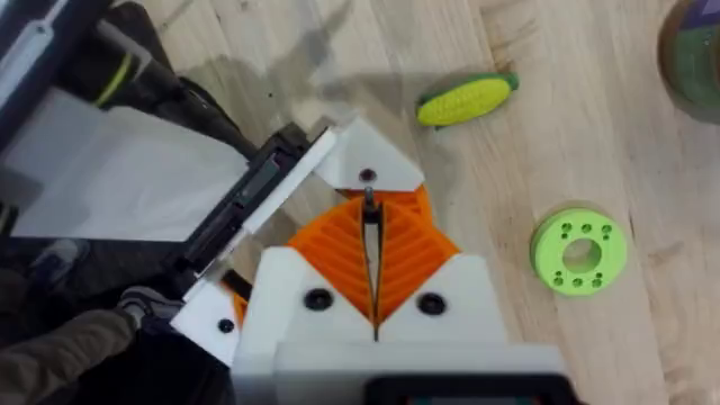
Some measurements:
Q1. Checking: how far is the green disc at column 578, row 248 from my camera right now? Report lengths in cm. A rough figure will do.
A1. The green disc at column 578, row 248 has a depth from the camera of 42 cm.

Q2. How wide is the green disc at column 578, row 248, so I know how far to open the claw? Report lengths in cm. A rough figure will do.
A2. A gripper closing on the green disc at column 578, row 248 needs an opening of about 9 cm.

